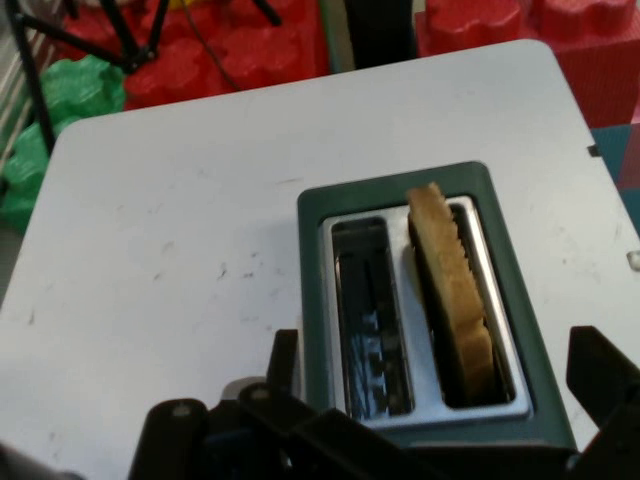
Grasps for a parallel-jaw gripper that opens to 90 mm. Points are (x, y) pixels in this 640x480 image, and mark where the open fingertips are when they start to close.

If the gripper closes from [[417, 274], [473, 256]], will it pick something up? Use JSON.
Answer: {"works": true}

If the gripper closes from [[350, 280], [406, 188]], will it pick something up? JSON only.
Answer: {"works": false, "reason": "slips"}

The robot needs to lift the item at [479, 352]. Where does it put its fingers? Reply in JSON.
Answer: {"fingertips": [[411, 278], [481, 259]]}

